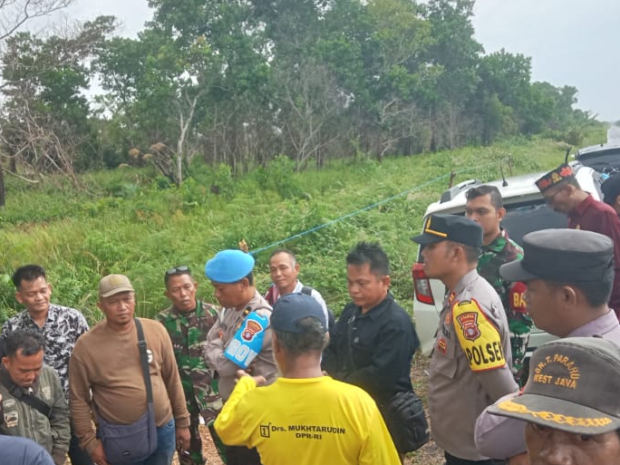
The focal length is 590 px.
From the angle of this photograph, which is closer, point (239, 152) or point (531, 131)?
point (239, 152)

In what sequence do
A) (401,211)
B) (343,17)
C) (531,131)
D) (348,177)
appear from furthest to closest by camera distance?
(531,131) > (343,17) > (348,177) > (401,211)

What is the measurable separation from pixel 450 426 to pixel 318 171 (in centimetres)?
2605

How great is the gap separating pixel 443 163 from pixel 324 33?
39.9 ft

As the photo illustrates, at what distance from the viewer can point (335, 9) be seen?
1411 inches

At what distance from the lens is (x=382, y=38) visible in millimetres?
35583

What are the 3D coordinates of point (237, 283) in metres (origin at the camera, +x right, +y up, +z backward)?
(-0.41, -0.28, -3.25)

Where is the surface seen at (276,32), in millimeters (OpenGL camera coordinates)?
(-1962, 11515, -34162)

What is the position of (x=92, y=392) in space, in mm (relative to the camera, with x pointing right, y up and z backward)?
(-1282, -944, -3327)

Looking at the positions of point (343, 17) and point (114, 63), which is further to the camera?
point (343, 17)

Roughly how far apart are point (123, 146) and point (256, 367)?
26.5m

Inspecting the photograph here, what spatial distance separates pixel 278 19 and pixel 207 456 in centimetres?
3261

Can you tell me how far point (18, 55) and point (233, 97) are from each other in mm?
9874

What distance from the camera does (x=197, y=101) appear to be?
25.7 meters

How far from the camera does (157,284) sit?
338 inches

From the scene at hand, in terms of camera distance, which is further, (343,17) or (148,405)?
(343,17)

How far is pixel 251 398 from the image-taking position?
2166 mm

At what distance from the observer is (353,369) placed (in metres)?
3.25

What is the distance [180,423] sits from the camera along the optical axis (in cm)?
367

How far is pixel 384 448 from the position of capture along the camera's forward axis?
210 centimetres

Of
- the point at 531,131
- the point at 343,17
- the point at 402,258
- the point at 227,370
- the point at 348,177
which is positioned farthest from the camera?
the point at 531,131

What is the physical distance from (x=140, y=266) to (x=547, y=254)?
304 inches

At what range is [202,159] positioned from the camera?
26.4 meters
